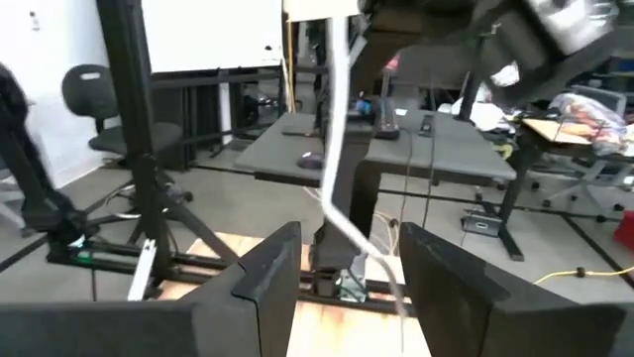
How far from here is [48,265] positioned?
1.754 meters

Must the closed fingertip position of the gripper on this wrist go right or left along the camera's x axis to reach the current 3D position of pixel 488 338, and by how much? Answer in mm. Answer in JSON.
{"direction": "right", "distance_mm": 20}

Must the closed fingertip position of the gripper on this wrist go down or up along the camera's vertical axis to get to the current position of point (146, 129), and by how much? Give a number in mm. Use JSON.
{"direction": "up", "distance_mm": 107}

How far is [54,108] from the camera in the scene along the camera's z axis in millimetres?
2342

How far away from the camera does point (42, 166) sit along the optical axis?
0.619 m

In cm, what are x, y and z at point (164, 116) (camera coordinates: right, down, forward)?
(-128.1, -51.0, 257.6)

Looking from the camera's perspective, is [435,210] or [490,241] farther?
[435,210]

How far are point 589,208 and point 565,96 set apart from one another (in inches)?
53.71

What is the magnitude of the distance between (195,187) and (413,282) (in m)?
2.794

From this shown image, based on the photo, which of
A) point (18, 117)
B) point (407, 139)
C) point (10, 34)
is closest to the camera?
point (18, 117)

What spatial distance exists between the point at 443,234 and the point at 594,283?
93.5cm

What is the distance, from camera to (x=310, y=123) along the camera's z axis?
1.332 m

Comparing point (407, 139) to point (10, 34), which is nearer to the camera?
point (407, 139)

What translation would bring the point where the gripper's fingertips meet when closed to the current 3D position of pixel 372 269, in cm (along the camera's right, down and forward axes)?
(11.1, 20.0, 66.9)

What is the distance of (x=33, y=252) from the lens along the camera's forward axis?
6.042 feet

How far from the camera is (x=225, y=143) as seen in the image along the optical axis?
340.7 centimetres

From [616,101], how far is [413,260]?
298.3 centimetres

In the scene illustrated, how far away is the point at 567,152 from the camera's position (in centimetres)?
182.1

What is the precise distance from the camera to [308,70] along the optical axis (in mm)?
3374

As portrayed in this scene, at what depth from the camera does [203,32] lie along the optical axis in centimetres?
251.0

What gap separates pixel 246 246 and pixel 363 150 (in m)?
0.485

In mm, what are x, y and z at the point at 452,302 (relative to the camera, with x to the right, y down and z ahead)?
(29, 27, 70)

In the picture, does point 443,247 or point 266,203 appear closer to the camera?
point 443,247

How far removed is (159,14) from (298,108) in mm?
1616

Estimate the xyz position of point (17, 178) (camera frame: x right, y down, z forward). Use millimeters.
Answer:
(-582, -1, 602)

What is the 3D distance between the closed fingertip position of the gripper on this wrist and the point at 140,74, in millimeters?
562

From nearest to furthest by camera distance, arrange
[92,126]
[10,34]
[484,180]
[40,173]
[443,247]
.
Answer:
[443,247]
[40,173]
[484,180]
[10,34]
[92,126]
